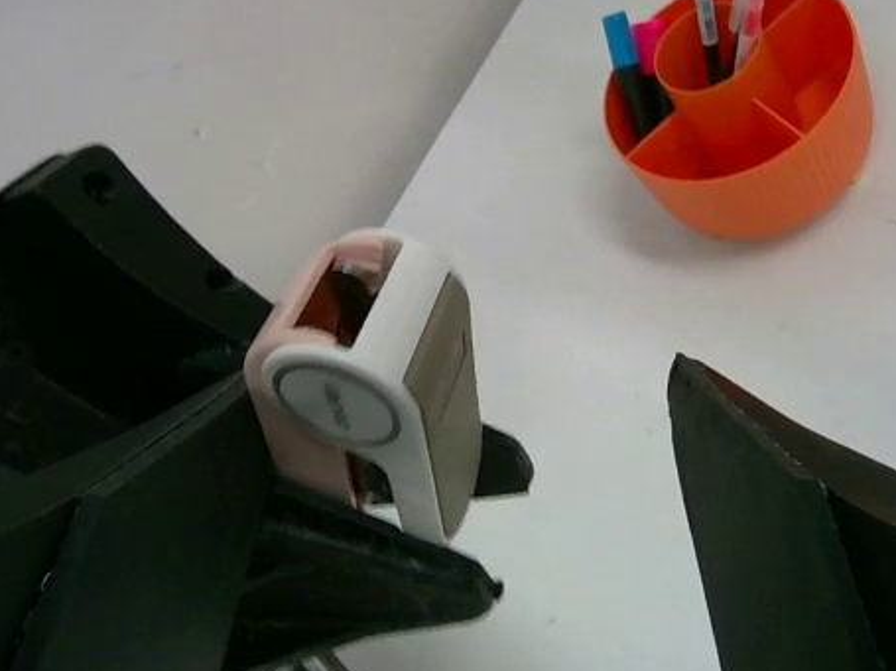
1. What lateral offset separates the pink cap @ column 648, row 32 from the gripper's fingertips (mm)? Roughly is fine. Tell me briefly.
97 millimeters right, approximately.
2. Please report the distance between the fingertips and the orange organiser @ column 731, row 146. Report lengths in mm. Roughly is fine. Tell me briefly.
About 357 millimeters straight-line.
3. How much reach is still needed along the approach axis to get level with the pink cap @ column 648, row 32 (mm)? Roughly is fine. Tell me briefly.
Roughly 342 millimeters.
